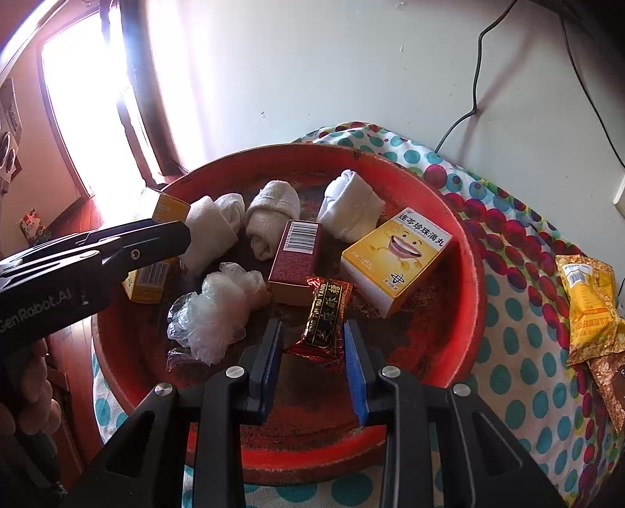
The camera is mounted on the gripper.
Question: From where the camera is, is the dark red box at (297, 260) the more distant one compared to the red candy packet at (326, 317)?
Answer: Yes

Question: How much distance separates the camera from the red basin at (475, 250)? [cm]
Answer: About 15.6 centimetres

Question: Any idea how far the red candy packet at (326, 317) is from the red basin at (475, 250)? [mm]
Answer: About 130 millimetres

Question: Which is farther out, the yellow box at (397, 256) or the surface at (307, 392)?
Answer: The yellow box at (397, 256)

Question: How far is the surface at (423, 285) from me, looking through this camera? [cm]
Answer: About 18.2 centimetres

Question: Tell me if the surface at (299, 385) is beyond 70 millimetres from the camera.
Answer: Yes

